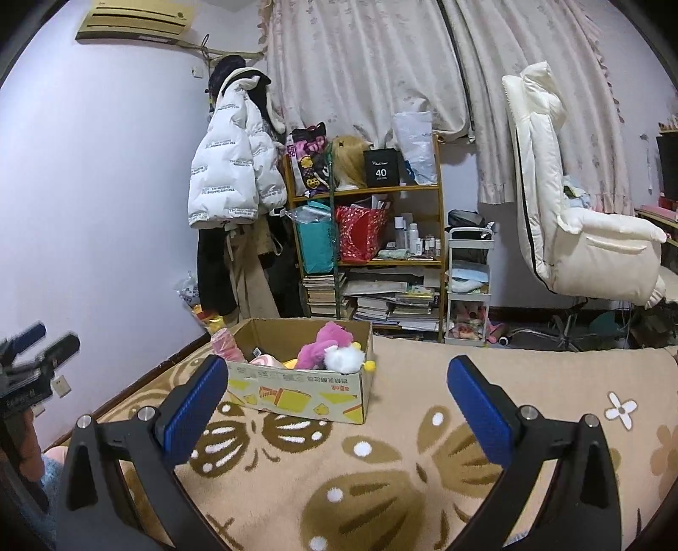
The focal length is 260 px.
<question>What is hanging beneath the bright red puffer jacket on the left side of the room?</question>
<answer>The puffer jacket is white; dark and tan garments hang beneath it.</answer>
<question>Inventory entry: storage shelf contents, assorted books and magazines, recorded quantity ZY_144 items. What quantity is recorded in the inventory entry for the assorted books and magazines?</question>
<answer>ZY_144 items</answer>
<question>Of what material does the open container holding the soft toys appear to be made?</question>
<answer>Cardboard</answer>
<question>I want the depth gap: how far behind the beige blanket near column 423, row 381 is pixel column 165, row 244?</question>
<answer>71.7 centimetres</answer>
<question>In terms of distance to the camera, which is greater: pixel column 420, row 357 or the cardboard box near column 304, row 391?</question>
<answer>Pixel column 420, row 357</answer>
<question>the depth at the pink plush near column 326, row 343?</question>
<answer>36.3 centimetres</answer>
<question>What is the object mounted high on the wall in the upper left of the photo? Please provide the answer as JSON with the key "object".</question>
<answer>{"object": "air conditioner"}</answer>
